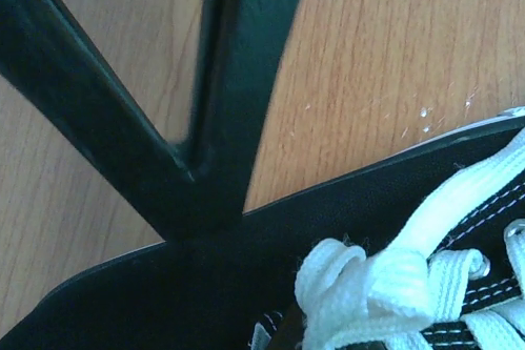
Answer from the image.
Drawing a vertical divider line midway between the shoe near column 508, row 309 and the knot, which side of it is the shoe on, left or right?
Right.
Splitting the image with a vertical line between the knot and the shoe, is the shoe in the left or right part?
Right.
